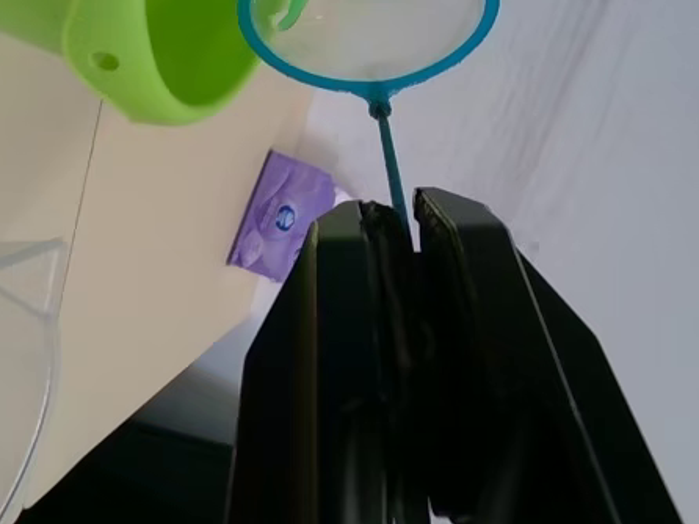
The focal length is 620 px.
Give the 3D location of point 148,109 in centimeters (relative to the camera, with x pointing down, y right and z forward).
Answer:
(-4.7, -6.2, 18.5)

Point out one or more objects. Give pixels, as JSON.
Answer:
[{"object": "net", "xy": [386, 22]}]

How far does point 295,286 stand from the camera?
7.0 cm

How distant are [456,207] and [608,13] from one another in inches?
26.32

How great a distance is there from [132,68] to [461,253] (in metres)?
0.132

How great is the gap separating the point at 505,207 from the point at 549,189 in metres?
0.053

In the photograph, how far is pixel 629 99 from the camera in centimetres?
65.2

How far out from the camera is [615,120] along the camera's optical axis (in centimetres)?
66.1

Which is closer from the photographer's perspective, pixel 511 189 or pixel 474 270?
pixel 474 270

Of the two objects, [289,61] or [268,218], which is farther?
[268,218]

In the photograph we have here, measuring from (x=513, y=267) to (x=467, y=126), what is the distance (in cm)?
66.0

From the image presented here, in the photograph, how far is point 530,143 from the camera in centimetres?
69.0

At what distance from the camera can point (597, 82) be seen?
25.89 inches

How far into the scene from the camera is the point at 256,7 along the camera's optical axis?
17.0 centimetres

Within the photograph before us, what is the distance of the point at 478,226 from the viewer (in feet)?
0.244

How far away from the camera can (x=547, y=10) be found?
0.653m

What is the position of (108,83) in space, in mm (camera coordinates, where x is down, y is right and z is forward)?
(-51, -69, 172)

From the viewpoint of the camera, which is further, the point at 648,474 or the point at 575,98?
the point at 575,98
